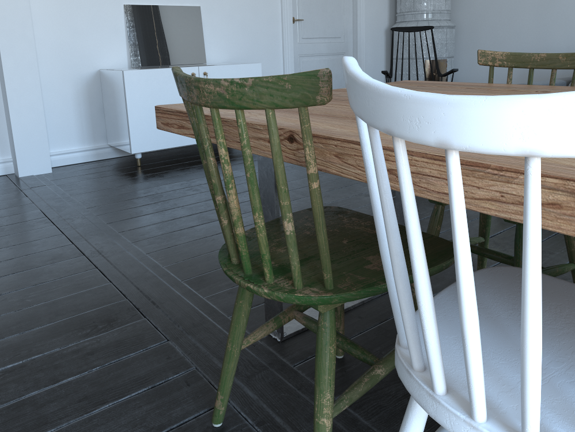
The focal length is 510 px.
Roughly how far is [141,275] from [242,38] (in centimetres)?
328

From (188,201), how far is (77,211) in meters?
0.61

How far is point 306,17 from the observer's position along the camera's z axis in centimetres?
514

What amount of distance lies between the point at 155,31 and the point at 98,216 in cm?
208

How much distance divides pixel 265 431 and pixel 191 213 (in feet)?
5.52

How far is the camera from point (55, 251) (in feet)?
7.55

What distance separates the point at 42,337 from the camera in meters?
1.63

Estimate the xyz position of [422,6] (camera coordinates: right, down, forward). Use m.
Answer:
(1.48, -2.28, 5.34)

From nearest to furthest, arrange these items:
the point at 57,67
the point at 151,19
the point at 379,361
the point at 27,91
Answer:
the point at 379,361
the point at 27,91
the point at 57,67
the point at 151,19

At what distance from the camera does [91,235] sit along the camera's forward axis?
2468 millimetres

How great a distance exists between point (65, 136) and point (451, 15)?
4412 mm

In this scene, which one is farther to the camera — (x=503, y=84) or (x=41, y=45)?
(x=41, y=45)

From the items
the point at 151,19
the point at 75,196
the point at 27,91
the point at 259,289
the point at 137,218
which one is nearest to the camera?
the point at 259,289

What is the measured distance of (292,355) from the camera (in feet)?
4.92

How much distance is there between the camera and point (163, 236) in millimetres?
2439

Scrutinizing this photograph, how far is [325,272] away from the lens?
88 centimetres

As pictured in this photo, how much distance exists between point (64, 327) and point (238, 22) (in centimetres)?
366

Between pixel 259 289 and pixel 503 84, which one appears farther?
pixel 503 84

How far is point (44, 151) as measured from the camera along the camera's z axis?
371cm

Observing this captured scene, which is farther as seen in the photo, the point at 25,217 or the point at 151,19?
the point at 151,19

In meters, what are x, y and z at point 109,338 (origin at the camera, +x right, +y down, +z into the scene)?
(-0.55, 0.37, 1.62)

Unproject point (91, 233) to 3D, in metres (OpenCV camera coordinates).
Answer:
(-0.95, 0.08, 2.49)

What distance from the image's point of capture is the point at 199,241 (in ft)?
7.72
